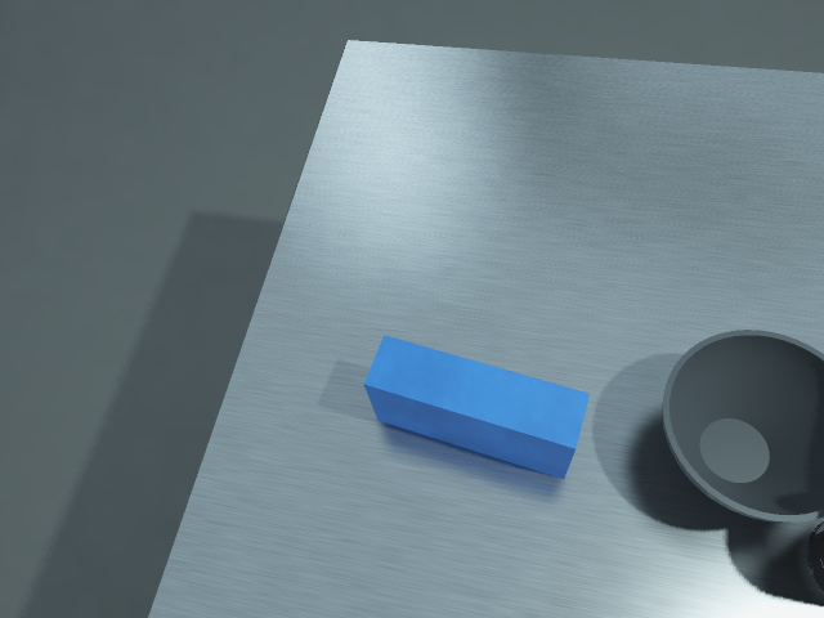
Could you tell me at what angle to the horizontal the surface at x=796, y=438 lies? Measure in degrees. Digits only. 53
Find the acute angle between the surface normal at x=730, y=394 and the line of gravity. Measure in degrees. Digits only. 53
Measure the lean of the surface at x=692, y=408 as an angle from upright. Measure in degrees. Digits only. 35
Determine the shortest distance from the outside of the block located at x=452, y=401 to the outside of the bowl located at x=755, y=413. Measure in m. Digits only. 0.051
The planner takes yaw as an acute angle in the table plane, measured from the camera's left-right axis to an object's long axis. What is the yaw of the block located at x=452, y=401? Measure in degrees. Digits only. 20
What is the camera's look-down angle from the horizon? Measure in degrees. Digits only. 61
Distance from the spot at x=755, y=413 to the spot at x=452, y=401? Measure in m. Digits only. 0.244
